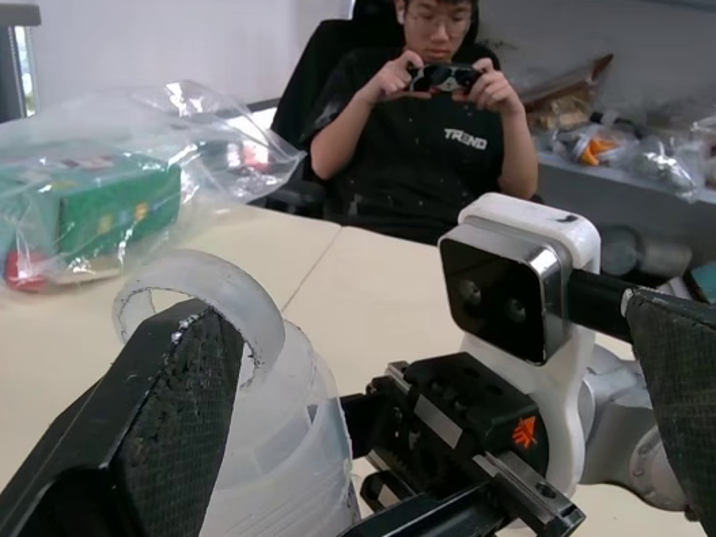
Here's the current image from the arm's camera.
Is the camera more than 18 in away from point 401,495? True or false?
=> False.
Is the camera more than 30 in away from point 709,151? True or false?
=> True.
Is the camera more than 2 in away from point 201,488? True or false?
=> True.
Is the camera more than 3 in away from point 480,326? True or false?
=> True.
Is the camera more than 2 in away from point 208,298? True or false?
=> True.
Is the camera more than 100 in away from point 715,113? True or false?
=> False.
